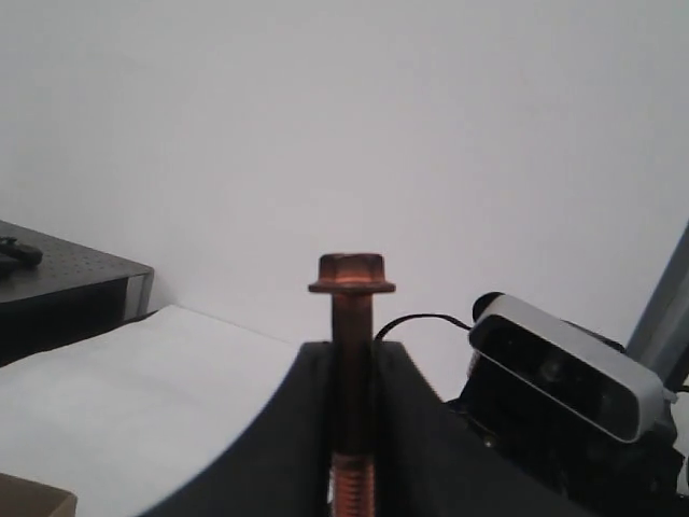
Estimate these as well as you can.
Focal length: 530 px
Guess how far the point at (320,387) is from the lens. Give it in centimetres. 9.4
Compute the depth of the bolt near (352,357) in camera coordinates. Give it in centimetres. 11.3
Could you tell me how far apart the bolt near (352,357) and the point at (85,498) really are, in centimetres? 40.2
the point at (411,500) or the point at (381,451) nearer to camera point at (411,500)
